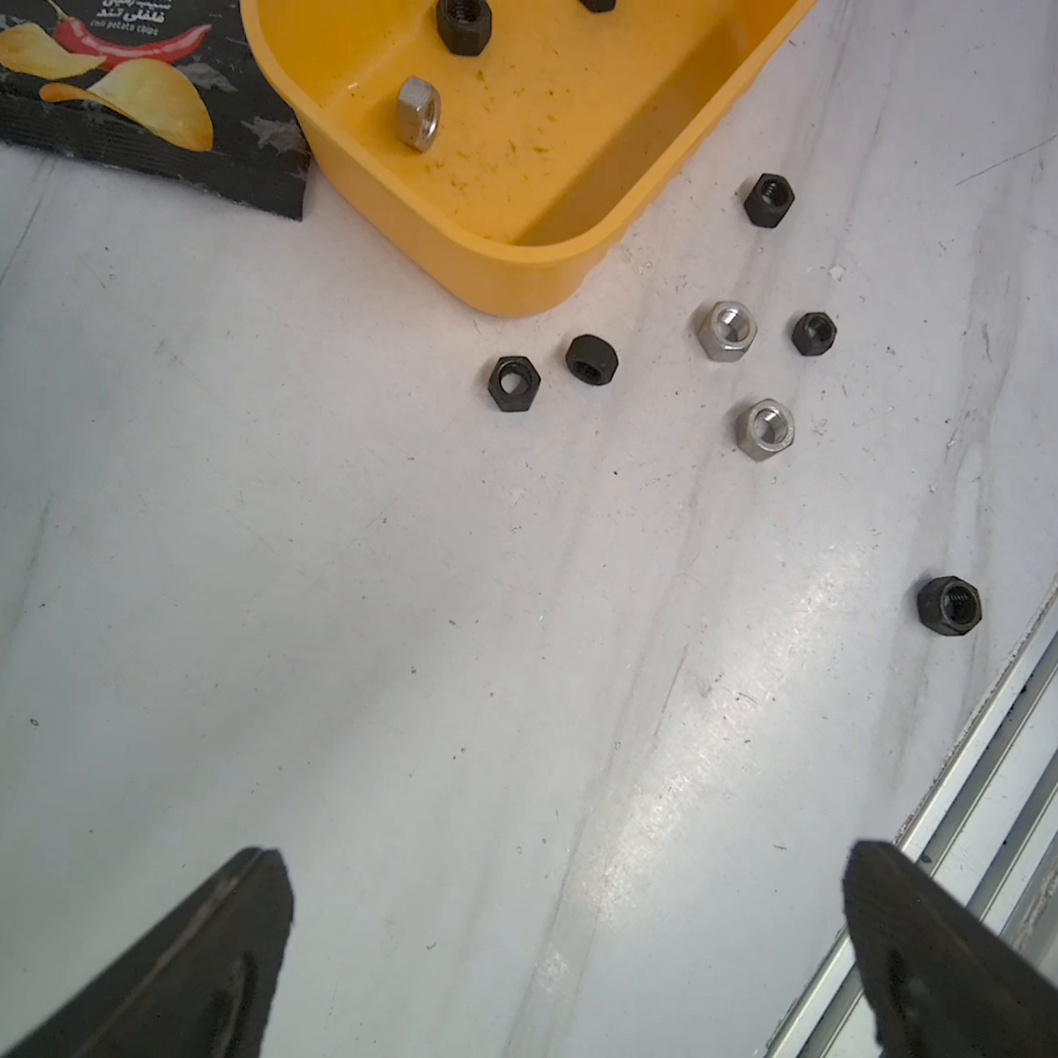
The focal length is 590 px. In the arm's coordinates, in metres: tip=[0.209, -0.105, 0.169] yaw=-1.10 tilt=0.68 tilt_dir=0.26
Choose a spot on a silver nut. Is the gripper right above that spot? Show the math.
Silver nut: at (728, 324)
Where the gripper would land: (480, 734)
Error right in the image ≈ 0.118 m
Error up in the image ≈ 0.178 m
Image right, in the arm's axes = (cos(yaw), sin(yaw)) = (cos(-1.10), sin(-1.10)) = (0.454, -0.891)
Image up, in the arm's axes = (-sin(yaw), cos(yaw)) = (0.891, 0.454)
Move = error right × image right + error up × image up = 0.118 × (0.454, -0.891) + 0.178 × (0.891, 0.454) = (0.212, -0.024) m
Goal = tip + move = (0.209, -0.105) + (0.212, -0.024) = (0.421, -0.129) m
Length of the move = √(0.212² + (-0.024)²) = 0.213 m
Lined up (within 0.02 m)? 0.213 ≥ 0.02, so no
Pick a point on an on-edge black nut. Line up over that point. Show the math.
On-edge black nut: at (593, 361)
Where the gripper would land: (480, 734)
Error right in the image ≈ 0.047 m
Error up in the image ≈ 0.148 m
Image right, in the arm's axes = (cos(yaw), sin(yaw)) = (cos(-1.10), sin(-1.10)) = (0.454, -0.891)
Image up, in the arm's axes = (-sin(yaw), cos(yaw)) = (0.891, 0.454)
Move = error right × image right + error up × image up = 0.047 × (0.454, -0.891) + 0.148 × (0.891, 0.454) = (0.153, 0.025) m
Goal = tip + move = (0.209, -0.105) + (0.153, 0.025) = (0.362, -0.080) m
Length of the move = √(0.153² + 0.025²) = 0.155 m
Already lined up (within 0.02 m)? 0.155 ≥ 0.02, so no
